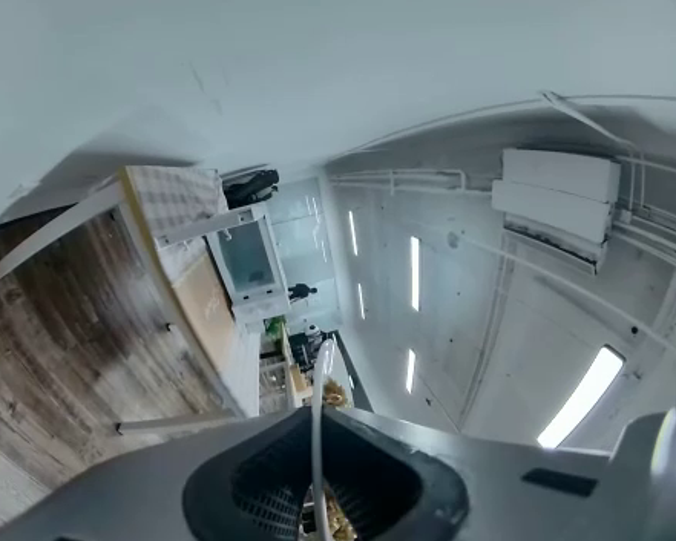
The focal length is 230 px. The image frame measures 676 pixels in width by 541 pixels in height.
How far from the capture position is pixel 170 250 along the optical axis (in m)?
0.524

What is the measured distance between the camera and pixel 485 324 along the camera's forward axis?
299.1 centimetres

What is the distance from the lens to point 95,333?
765 mm

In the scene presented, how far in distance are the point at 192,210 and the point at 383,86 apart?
2.580 ft

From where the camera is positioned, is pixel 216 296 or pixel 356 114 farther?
pixel 356 114

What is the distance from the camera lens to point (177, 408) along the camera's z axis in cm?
123.6

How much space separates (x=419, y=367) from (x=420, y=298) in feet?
6.604

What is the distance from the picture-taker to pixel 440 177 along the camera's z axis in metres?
2.313

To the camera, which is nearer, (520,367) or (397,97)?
(397,97)

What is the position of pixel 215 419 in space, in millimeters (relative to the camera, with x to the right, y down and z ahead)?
(-497, 608, 752)

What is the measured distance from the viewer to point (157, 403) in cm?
105.3

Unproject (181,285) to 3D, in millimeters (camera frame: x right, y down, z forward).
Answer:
(-420, 34, 541)

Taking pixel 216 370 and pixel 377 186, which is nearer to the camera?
pixel 216 370

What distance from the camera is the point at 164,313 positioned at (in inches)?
57.91

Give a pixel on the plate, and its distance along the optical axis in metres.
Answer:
(319, 475), 0.081 metres

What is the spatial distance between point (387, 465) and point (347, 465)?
0.023 metres

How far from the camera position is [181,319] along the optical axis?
54.0cm

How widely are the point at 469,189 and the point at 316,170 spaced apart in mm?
3946
